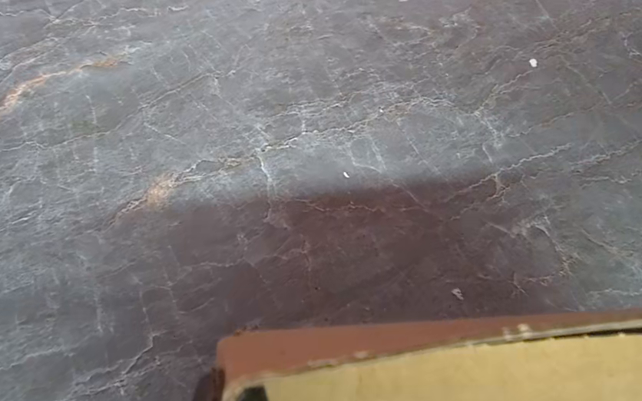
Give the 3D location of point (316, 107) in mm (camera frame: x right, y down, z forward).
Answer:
(-5, -56, 331)

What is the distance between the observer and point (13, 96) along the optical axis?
0.950ft

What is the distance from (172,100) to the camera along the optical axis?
1.026 ft

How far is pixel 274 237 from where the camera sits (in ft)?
0.933

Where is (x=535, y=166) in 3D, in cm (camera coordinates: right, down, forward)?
(12.5, -2.3, 34.3)

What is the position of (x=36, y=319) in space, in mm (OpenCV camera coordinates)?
(-136, 53, 239)

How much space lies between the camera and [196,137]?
11.94 inches

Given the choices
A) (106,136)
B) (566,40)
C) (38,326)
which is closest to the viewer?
(38,326)

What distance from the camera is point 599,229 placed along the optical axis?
0.330 m

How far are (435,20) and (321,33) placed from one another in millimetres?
88

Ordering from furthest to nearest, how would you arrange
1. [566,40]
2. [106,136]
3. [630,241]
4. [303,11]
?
[566,40], [303,11], [630,241], [106,136]

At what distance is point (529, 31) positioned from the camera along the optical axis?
1.320 ft

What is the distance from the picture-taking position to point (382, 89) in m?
0.349

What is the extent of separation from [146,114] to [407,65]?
180 mm

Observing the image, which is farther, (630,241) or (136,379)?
(630,241)

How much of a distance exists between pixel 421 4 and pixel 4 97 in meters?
0.303

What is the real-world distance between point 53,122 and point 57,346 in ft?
0.404

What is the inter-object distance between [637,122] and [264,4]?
0.845 feet

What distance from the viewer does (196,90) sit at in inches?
12.58

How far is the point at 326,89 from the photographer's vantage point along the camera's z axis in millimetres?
340

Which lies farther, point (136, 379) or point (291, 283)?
point (291, 283)

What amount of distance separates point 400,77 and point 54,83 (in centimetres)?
22.9

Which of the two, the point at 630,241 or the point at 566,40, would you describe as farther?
the point at 566,40
